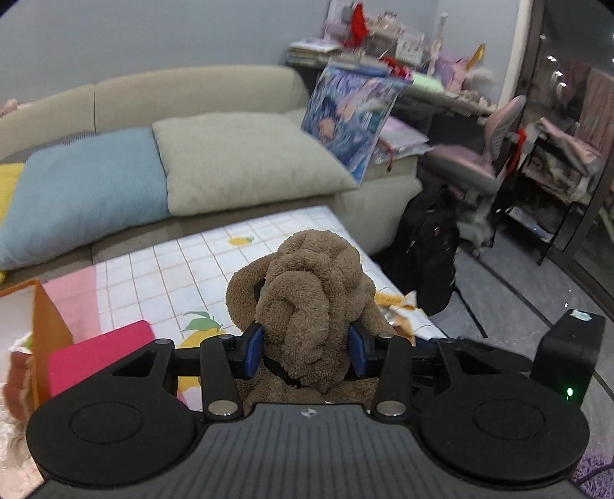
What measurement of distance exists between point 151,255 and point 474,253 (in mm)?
1418

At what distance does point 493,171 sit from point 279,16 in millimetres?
1386

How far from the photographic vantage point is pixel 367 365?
10.0 centimetres

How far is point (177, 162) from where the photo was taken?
0.531 meters

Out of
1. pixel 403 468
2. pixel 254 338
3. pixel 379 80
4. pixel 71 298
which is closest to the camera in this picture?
pixel 403 468

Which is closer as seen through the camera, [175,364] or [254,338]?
[175,364]

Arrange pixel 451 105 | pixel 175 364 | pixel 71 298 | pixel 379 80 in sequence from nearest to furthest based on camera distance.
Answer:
pixel 175 364
pixel 71 298
pixel 379 80
pixel 451 105

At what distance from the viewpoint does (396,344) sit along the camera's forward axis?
0.315 ft

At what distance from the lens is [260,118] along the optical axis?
0.775m

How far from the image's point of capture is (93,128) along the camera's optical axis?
77.0 centimetres

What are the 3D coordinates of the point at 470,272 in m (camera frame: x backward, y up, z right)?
(-1.215, -0.073, 0.771)

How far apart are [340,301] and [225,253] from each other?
0.391 m

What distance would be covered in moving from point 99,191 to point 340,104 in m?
0.683

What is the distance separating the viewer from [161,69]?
3.107ft

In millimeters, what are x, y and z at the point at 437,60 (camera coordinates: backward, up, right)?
(-1422, 1301, 849)

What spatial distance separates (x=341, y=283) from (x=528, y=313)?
4.622 ft

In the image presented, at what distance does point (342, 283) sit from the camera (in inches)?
5.46

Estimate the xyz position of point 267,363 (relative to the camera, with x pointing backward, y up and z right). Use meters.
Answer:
(-0.138, -0.054, -0.021)

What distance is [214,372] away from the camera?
0.252ft

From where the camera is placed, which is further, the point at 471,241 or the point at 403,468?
the point at 471,241

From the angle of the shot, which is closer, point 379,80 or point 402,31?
point 379,80

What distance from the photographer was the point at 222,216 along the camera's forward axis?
0.571 meters

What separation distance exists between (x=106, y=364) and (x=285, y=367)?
6.71 inches
